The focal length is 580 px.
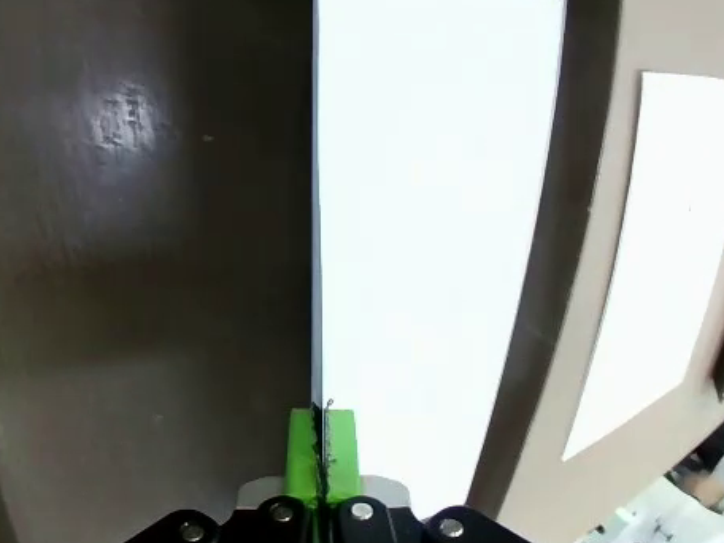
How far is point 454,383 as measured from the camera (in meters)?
0.293

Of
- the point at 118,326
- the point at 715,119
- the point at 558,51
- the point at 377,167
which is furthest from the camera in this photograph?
the point at 715,119

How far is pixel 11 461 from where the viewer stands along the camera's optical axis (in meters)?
0.174

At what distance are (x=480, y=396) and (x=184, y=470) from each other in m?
0.165

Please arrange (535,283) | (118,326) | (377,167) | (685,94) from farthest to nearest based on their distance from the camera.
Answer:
1. (685,94)
2. (535,283)
3. (377,167)
4. (118,326)

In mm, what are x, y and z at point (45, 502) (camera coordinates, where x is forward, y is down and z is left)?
(187, 91, 121)

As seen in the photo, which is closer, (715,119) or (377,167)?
(377,167)

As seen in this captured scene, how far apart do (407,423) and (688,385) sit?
0.454m

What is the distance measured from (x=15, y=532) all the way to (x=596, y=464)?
0.473 meters

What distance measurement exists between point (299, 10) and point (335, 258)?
0.091 metres

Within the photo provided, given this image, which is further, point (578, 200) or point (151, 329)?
point (578, 200)

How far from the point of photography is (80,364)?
0.585 ft

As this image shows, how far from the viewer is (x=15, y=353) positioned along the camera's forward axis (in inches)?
6.43

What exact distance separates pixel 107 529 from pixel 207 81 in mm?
184

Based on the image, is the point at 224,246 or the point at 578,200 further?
the point at 578,200

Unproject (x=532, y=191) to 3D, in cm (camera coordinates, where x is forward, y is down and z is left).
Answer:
(27.0, -3.9, -8.4)

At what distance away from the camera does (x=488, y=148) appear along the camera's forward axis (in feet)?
0.788

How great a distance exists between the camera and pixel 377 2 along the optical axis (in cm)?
19.0

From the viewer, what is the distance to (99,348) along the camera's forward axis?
18.0 cm

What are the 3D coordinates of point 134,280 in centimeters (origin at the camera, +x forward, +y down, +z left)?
(18.0, 0.3, 7.5)

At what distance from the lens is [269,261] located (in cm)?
20.6

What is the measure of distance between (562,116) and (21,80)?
0.744 feet

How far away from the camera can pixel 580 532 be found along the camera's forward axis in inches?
21.82
